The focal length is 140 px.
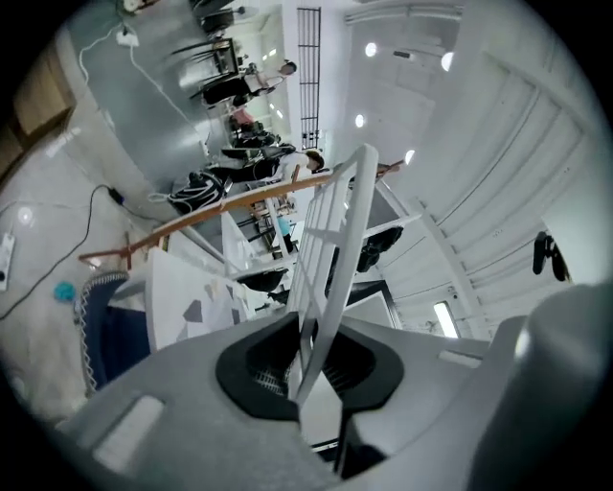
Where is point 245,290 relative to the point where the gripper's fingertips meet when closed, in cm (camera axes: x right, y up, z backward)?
(-31.5, -19.1, -57.8)

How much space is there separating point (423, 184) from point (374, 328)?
2.30 m

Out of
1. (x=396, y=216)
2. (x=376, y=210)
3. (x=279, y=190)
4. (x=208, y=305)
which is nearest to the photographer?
(x=208, y=305)

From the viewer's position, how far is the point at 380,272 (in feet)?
10.39

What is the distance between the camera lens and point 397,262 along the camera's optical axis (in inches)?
99.58

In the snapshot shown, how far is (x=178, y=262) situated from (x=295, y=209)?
3.197 ft

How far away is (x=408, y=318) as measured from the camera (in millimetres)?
2384

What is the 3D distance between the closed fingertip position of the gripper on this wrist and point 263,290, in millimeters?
702

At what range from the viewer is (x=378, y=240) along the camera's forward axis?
88.5 centimetres

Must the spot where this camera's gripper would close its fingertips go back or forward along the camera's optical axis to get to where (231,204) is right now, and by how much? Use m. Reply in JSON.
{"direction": "forward", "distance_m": 0.451}

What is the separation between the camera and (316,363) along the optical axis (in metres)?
0.08

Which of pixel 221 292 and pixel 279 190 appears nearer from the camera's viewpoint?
pixel 221 292

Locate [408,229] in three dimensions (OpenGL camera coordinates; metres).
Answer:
(1.671, 0.206, -2.067)

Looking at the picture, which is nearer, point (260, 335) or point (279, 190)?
point (260, 335)

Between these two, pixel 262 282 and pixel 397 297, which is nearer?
pixel 262 282

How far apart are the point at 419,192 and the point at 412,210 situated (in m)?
0.29

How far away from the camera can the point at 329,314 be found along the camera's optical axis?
0.243ft

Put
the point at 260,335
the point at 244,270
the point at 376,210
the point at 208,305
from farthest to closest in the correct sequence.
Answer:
the point at 376,210 > the point at 244,270 > the point at 208,305 > the point at 260,335

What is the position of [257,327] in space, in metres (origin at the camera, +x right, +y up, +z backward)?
(-0.031, -0.053, -0.081)

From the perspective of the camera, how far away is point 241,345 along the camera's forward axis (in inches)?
2.38

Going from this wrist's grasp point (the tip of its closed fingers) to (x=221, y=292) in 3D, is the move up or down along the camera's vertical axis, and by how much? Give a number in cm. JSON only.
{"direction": "down", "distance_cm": 12.6}

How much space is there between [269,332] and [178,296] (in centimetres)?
33.0

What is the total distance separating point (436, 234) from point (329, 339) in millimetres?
2185

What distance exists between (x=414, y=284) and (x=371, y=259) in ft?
5.92

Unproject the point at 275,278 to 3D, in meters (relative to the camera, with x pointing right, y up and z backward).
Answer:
(-0.167, -0.198, -0.767)

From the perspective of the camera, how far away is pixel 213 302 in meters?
0.38

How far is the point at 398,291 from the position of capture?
103.29 inches
